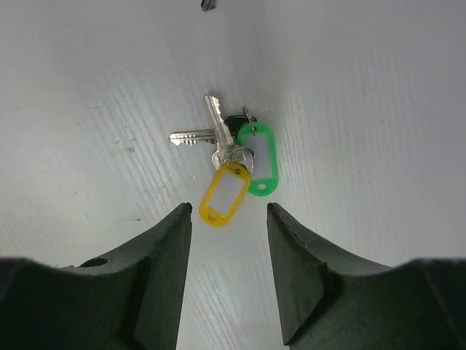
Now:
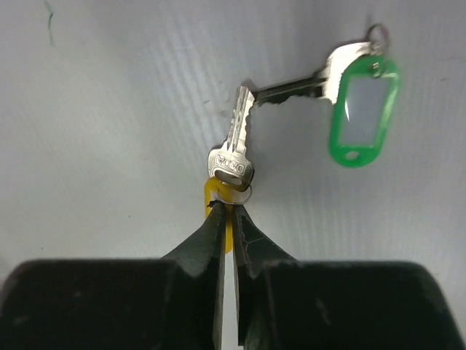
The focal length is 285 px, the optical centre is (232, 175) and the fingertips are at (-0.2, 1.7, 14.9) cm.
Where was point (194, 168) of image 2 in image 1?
[114, 194]
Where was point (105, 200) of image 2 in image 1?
[41, 234]
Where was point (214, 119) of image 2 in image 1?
[125, 154]
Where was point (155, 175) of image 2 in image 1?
[83, 204]
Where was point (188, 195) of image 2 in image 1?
[112, 217]
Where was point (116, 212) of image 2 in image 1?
[51, 245]
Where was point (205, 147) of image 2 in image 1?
[121, 176]
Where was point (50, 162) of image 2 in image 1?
out of view
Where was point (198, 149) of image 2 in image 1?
[116, 178]
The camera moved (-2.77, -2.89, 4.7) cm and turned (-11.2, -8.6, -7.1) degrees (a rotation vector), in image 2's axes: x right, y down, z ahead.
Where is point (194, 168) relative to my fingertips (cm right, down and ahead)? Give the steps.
In image 1: (114, 194)
Lens distortion: small
With the camera's turn undone = (114, 194) rotated by (11.2, 8.6, 7.1) degrees = (163, 127)
Shift in y = 127 - 168 = -41 px
Pixels from centre = 127 - 175 = -48 px
Depth = (focal length * move down - pixels from centre * move ahead) / shift = (285 * (-2.89) - (-48) * 4.7) / (-41) = (-823.65 - (-225.6)) / (-41) = -598.05 / (-41) = 14.6 cm
Right of the camera = (x - centre x) * depth / focal length = (194 - 232) * 14.6 / 285 = -1.9 cm
Down from the camera = (y - centre y) * depth / focal length = (168 - 175) * 14.6 / 285 = -0.4 cm
Offset = (right, down, depth) - fingertips = (-1.9, -0.4, 14.6) - (-0.2, 1.7, 14.9) = (-1.7, -2.1, -0.3) cm
Between the fingers? maybe
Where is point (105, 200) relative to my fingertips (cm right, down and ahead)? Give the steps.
In image 1: (41, 234)
Lens distortion: small
With the camera's turn undone = (41, 234) rotated by (11.2, 8.6, 7.1) degrees = (98, 156)
Shift in y = 156 - 200 = -44 px
Pixels from centre = 156 - 175 = -19 px
Depth = (focal length * move down - pixels from centre * move ahead) / shift = (285 * (-2.89) - (-19) * 4.7) / (-44) = (-823.65 - (-89.3)) / (-44) = -734.35 / (-44) = 16.7 cm
Right of the camera = (x - centre x) * depth / focal length = (105 - 232) * 16.7 / 285 = -7.4 cm
Down from the camera = (y - centre y) * depth / focal length = (200 - 175) * 16.7 / 285 = 1.5 cm
Offset = (right, down, depth) - fingertips = (-7.4, 1.5, 16.7) - (-0.2, 1.7, 14.9) = (-7.2, -0.2, 1.8) cm
Between the fingers? no
